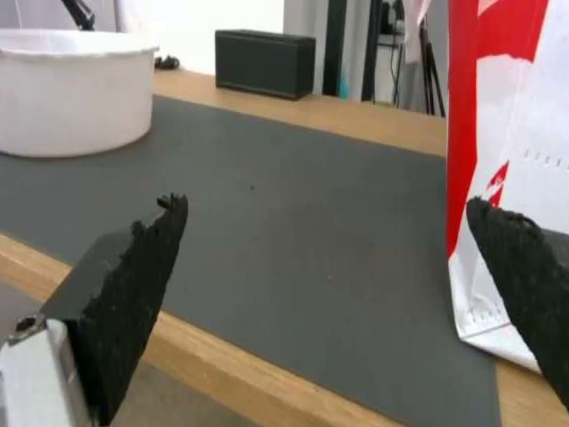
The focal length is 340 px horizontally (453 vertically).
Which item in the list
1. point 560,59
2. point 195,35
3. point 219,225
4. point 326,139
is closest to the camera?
point 560,59

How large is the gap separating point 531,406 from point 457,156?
4.87 inches

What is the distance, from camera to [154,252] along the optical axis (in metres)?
0.104

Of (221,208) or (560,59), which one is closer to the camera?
(560,59)

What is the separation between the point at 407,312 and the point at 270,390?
115 mm

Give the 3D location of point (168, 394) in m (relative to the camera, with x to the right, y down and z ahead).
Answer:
(-0.404, 0.476, 1.227)

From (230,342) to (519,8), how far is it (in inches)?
9.12

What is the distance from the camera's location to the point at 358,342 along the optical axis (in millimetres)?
238

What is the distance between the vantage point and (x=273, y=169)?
0.454 m

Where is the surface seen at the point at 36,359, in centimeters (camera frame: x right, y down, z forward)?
(-4.6, 2.0, 6.6)

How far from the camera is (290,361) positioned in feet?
0.744

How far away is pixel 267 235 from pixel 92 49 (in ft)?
1.380

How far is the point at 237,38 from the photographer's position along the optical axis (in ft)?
2.474

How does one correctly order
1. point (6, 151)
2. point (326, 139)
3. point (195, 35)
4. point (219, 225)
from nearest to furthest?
1. point (219, 225)
2. point (6, 151)
3. point (326, 139)
4. point (195, 35)

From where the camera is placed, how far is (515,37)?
0.183 meters

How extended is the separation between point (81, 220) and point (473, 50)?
1.169 ft

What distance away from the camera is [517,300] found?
99 millimetres

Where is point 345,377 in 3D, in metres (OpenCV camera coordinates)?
(0.039, 0.078, 0.218)

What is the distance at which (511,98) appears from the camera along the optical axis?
18.8cm

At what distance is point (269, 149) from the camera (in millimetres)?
511

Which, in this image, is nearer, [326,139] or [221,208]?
[221,208]

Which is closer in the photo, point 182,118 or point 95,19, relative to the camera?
point 182,118

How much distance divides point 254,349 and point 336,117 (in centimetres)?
49.5
